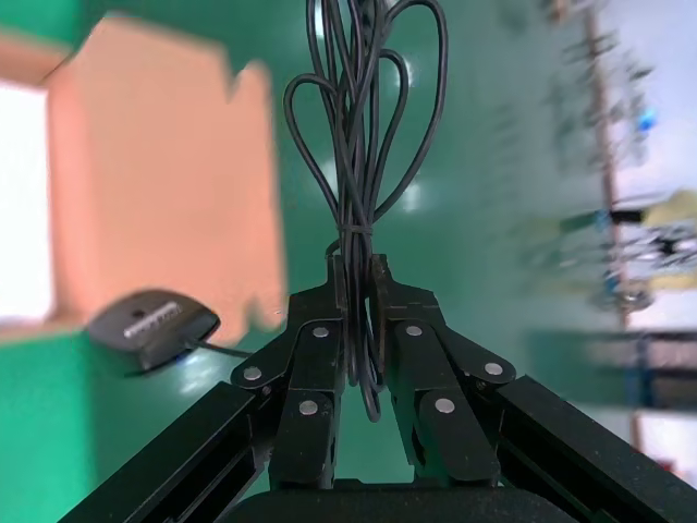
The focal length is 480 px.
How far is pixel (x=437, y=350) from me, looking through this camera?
~10.7cm
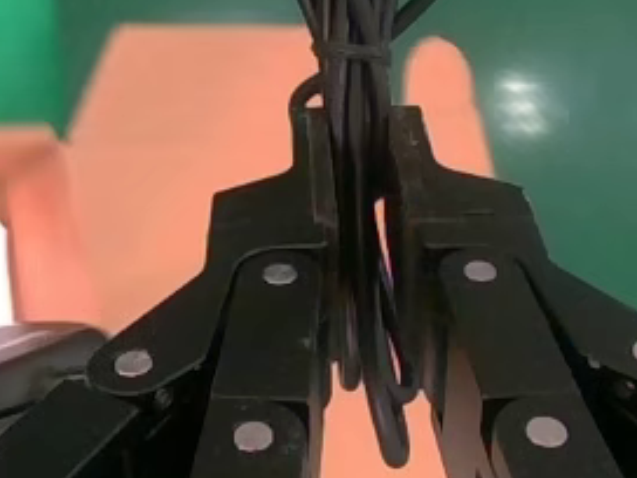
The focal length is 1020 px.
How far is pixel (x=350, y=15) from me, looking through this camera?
~14.2cm
